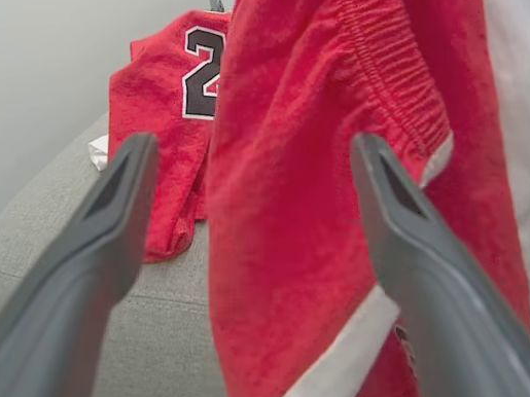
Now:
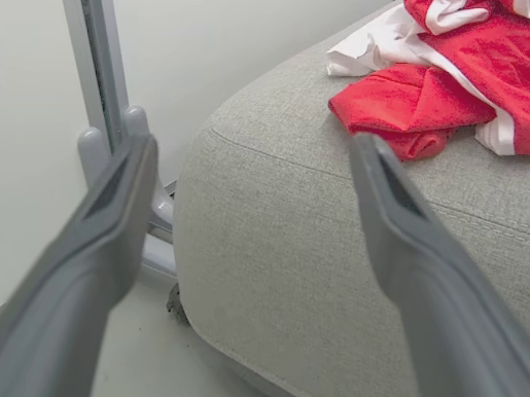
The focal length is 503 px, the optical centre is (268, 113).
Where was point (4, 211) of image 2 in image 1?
out of view
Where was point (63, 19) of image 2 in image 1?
out of view
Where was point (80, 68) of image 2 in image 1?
out of view
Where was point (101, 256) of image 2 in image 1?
on the gripper
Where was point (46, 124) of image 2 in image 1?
out of view
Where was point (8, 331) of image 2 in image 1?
on the gripper
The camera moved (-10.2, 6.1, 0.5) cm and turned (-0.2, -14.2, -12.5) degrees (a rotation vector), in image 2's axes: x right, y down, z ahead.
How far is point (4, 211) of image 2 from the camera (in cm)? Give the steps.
Same point in image 1: out of view, so can't triangulate
Depth ≈ 58.9 cm
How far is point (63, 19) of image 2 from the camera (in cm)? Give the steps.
Same point in image 1: out of view, so can't triangulate
Depth ≈ 60.4 cm
